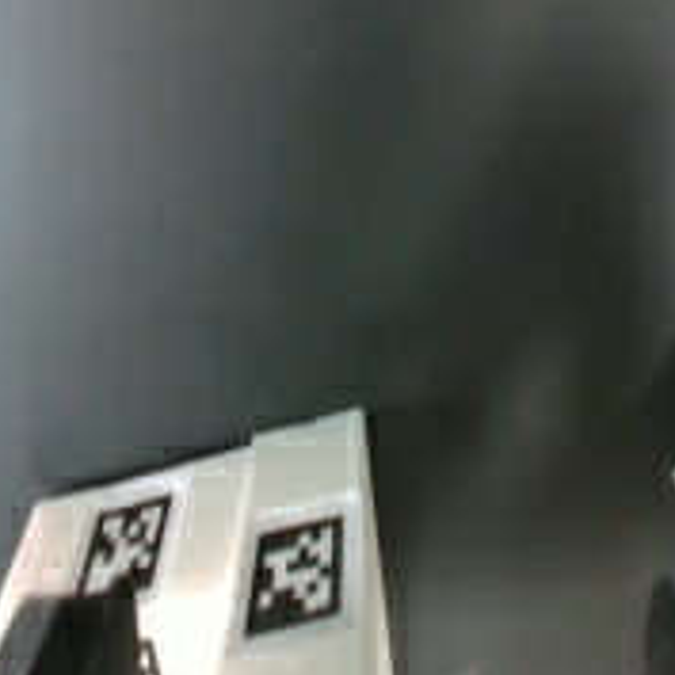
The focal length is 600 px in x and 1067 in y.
the surface at [116, 55] distance from lens = 140 mm
the surface at [570, 188] distance from viewpoint = 145 mm
Distance (the surface at [242, 512], the surface at [116, 55]) = 67 mm
the surface at [1, 184] distance from lens = 149 mm
the surface at [108, 520] z distance from camera = 160 mm
estimated depth of the surface at [615, 207] = 146 mm
Euclidean the surface at [108, 520]–the surface at [615, 207] = 136 mm
